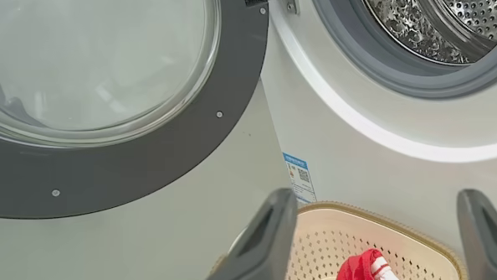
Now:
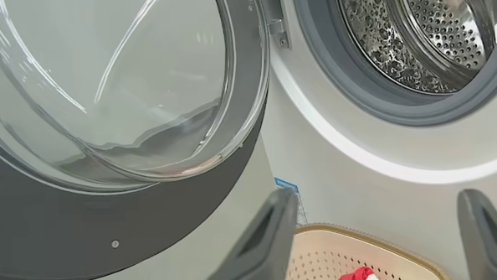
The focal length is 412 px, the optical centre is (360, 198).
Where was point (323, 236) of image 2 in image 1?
[330, 215]
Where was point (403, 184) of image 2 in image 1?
[417, 161]
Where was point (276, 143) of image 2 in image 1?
[284, 116]
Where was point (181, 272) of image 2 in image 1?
[188, 249]
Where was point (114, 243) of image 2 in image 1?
moved
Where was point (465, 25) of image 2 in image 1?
out of view
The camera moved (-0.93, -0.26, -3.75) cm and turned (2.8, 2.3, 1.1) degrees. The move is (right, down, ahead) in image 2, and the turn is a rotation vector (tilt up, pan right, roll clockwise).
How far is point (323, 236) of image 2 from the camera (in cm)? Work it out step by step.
Match in image 1: (330, 215)
Lens distortion: small
With the camera's turn undone = (330, 215) rotated by (-2.8, -2.3, -1.1) degrees = (314, 236)
Shift in x = 314 - 323 = -9 px, too small to triangulate
Depth by eye ≈ 64.1 cm
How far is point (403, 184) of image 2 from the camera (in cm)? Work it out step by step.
Match in image 1: (417, 161)
Lens distortion: small
With the camera's turn undone = (417, 161) rotated by (-2.8, -2.3, -1.1) degrees = (400, 180)
Shift in y = 180 - 184 = -4 px, too small to triangulate
Depth by eye ≈ 59.5 cm
